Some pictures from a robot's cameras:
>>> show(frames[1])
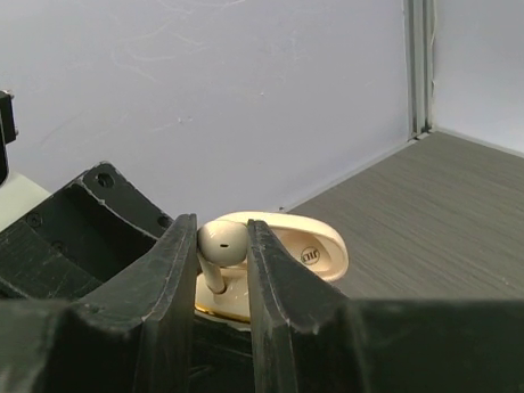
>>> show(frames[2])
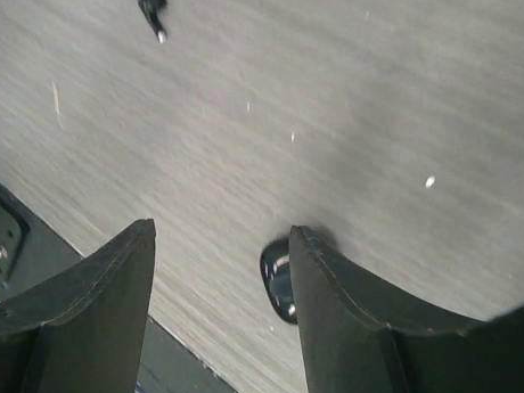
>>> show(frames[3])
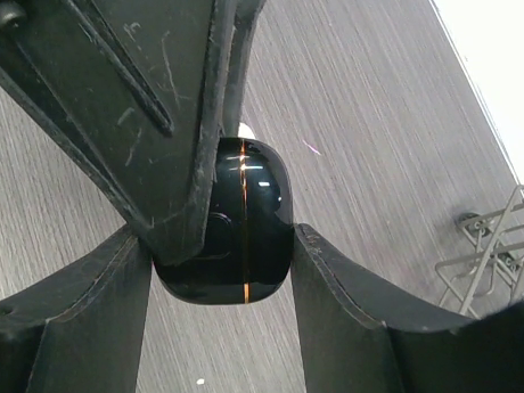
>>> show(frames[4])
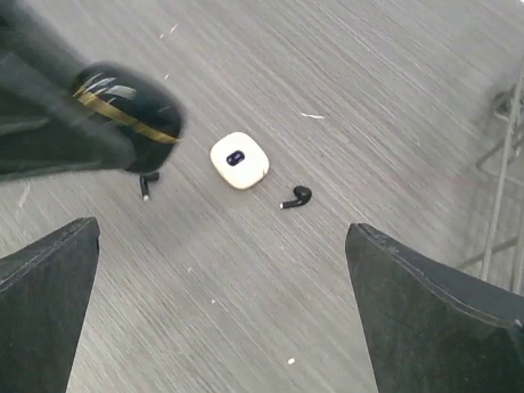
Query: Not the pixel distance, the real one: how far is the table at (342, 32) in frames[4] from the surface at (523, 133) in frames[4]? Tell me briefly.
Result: Straight line: 22.2 cm.
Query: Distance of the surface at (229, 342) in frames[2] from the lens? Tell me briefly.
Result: It's roughly 30.9 cm from the lens.
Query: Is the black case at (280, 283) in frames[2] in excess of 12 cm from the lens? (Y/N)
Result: Y
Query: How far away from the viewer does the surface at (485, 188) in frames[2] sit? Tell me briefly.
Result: Depth: 23.3 cm.
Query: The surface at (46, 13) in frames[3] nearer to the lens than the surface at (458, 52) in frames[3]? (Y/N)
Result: Y
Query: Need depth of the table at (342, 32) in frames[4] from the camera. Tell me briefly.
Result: Approximately 51.3 cm.
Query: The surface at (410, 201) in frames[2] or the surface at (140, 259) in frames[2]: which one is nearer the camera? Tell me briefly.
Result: The surface at (140, 259) in frames[2] is in front.
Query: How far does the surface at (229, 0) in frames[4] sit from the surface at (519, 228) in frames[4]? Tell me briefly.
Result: 39.0 cm
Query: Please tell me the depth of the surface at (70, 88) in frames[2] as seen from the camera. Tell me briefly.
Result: 33.3 cm.
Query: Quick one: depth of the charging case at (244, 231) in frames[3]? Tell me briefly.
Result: 13.0 cm or so.
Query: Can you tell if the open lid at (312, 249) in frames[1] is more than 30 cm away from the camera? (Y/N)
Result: N
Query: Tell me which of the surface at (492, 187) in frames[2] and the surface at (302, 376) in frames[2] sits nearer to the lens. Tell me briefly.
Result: The surface at (492, 187) in frames[2], I think.
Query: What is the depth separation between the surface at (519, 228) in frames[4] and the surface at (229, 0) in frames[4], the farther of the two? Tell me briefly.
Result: Roughly 7.1 cm.
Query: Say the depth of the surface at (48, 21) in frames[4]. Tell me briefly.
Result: Roughly 47.2 cm from the viewpoint.
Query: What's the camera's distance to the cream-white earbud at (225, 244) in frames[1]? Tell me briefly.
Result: The depth is 14.2 cm.
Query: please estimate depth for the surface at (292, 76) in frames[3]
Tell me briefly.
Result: Estimated at 46.3 cm.
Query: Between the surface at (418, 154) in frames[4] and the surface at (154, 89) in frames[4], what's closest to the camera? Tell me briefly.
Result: The surface at (154, 89) in frames[4] sits closer.
